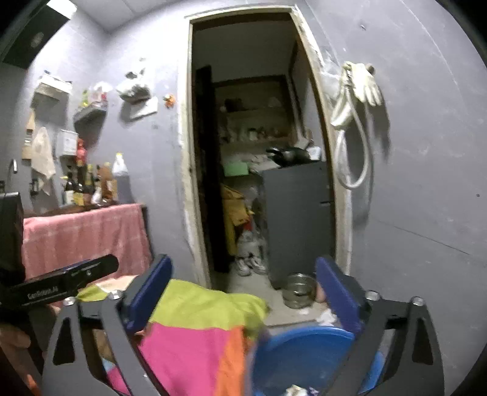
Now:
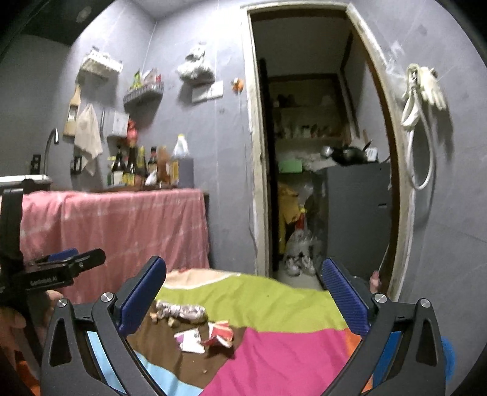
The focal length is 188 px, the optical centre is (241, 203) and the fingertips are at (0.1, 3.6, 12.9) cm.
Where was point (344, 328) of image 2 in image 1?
[230, 328]
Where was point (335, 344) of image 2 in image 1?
[217, 342]
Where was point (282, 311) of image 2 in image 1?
[188, 310]
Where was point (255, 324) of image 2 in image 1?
[163, 320]
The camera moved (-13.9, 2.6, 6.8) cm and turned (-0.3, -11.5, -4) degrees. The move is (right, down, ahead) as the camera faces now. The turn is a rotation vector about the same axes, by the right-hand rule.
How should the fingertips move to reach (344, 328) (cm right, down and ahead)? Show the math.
Match in image 1: (230, 328)
Lens distortion: too large to triangulate
Depth by eye ≈ 21.0 cm
Right of the camera ≈ 15.9 cm
Down from the camera ≈ 19.5 cm
From the fingertips = (right, down, depth) - fingertips = (15.9, 19.5, 21.0) - (0.1, 3.6, 12.9) = (15.8, 15.9, 8.1) cm
Is that point where the fingertips would close? no
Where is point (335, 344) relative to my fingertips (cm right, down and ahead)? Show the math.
Match in image 1: (217, 342)
Lens distortion: too large to triangulate
Depth by eye ≈ 18.4 cm
Right of the camera ≈ 13.3 cm
Down from the camera ≈ 20.1 cm
From the fingertips = (right, down, depth) - fingertips = (13.3, 20.1, 18.4) - (0.1, 3.6, 12.9) = (13.2, 16.5, 5.5) cm
Is that point where the fingertips would close? no
